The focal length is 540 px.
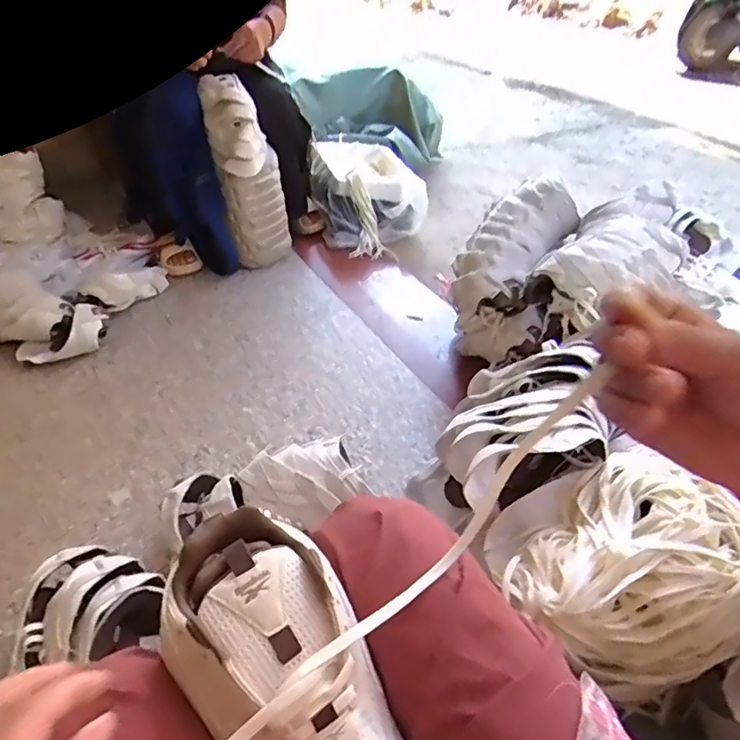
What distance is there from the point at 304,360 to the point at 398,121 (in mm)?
1159

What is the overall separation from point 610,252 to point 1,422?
47.51 inches

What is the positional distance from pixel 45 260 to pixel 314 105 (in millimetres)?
1049

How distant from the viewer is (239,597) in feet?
1.180

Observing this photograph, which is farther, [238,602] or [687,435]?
[238,602]

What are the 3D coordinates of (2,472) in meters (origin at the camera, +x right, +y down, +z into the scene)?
(-0.679, 0.189, 1.007)

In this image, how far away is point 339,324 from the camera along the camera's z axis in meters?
1.339

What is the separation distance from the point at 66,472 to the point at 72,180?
1.359m

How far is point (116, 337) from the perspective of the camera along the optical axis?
50.82 inches

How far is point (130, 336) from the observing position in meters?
1.293

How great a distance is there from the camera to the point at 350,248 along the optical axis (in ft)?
5.116

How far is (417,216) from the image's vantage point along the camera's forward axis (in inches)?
63.60

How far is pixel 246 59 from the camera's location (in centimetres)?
127.2

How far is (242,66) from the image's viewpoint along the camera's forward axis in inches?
50.50

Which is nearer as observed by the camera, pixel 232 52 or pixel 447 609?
pixel 447 609

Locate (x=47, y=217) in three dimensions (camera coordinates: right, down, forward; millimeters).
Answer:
(-930, -441, 1570)

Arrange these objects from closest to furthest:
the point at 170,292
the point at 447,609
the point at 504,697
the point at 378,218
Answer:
the point at 504,697 < the point at 447,609 < the point at 170,292 < the point at 378,218

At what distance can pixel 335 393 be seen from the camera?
1166 mm

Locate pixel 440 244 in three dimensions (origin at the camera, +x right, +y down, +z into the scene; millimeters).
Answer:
(249, -441, 1915)

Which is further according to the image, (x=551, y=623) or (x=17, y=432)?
(x=17, y=432)

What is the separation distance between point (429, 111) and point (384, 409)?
1.315 meters

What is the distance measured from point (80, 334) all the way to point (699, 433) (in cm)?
124.6

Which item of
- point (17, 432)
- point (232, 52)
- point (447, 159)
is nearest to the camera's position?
point (17, 432)
